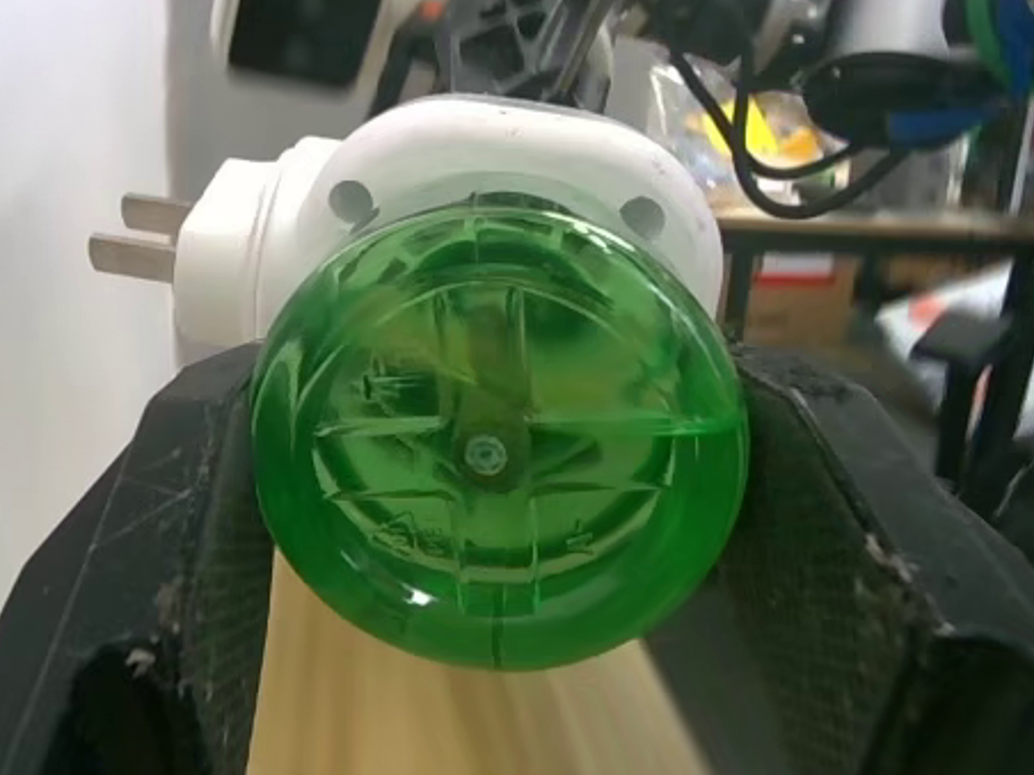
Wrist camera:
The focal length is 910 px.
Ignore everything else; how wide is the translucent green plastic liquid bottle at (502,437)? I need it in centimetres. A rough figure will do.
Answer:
4 cm
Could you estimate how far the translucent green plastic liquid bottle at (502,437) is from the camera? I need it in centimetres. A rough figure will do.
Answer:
8 cm
